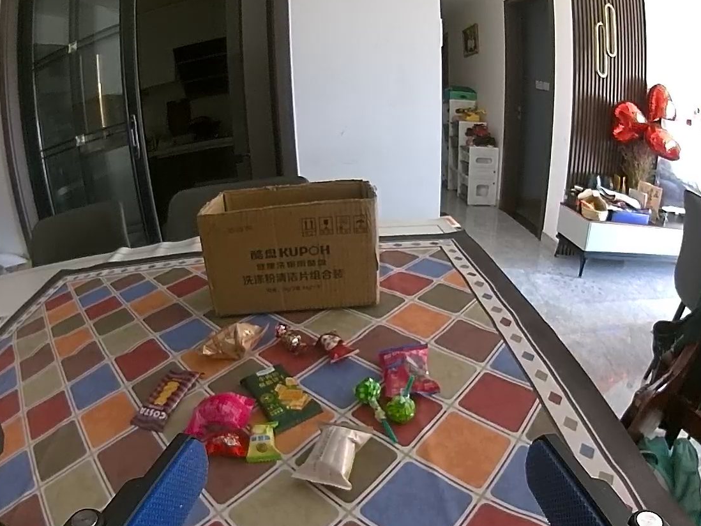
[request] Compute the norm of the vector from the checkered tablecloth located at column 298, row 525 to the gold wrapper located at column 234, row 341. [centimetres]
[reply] Close to 23.4 centimetres.
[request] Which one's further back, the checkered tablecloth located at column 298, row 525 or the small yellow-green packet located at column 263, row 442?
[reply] My answer is the small yellow-green packet.
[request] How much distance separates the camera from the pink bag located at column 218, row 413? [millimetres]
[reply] It's roughly 334 millimetres from the lens.
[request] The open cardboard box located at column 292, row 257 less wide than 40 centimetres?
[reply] Yep.
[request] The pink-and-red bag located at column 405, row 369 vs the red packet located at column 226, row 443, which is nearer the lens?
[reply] The red packet, I think.
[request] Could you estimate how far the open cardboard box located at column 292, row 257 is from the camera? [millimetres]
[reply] Approximately 492 millimetres.
